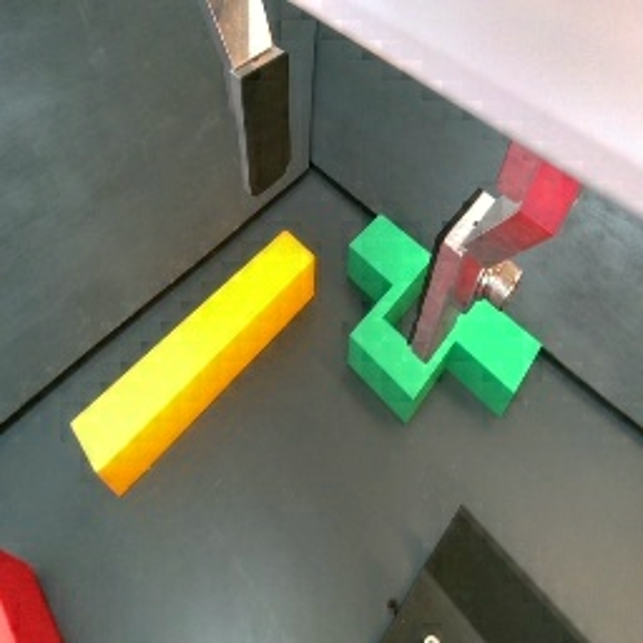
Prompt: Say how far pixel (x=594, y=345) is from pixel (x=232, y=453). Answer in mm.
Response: A straight line from pixel (x=594, y=345) to pixel (x=232, y=453) would be 287 millimetres long.

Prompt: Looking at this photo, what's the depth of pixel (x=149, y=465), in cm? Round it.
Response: Pixel (x=149, y=465) is at a depth of 29 centimetres.

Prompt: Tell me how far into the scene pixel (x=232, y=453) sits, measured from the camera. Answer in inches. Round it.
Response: From the lens, pixel (x=232, y=453) is about 11 inches away.

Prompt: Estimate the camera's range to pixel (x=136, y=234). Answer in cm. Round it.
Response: Along the camera's viewing axis, pixel (x=136, y=234) is 34 centimetres out.

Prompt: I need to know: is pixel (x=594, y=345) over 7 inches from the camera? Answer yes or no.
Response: yes

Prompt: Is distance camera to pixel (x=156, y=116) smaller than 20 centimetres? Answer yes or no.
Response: no

